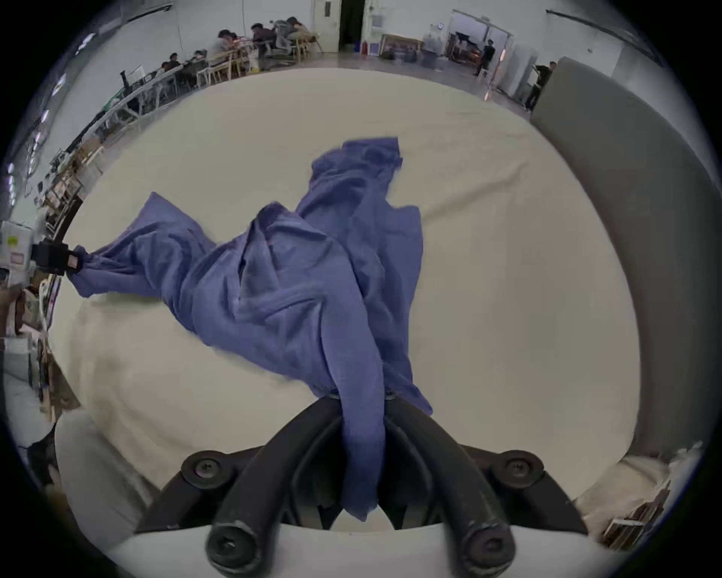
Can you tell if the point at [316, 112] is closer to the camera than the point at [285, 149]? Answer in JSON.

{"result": false}

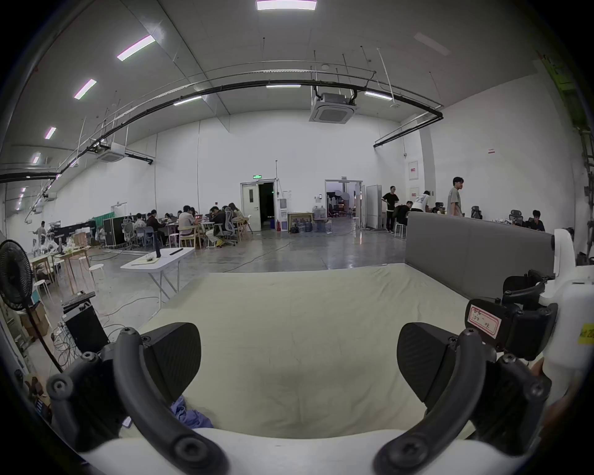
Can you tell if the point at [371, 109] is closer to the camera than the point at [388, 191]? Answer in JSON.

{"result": true}

